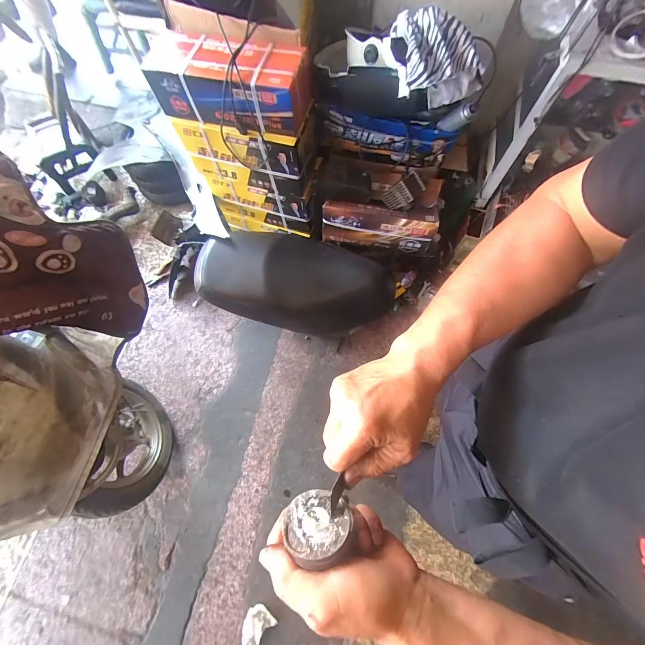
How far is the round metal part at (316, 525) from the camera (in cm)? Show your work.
Endpoints: (318, 489), (318, 571)
Physical span ~ 6.4 cm
Span in the image = 571 - 489 = 82 px
Focal length ~ 310 px
Depth = focal length * physical span / span in the image = 310 * 6.4 / 82 = 24.2 cm
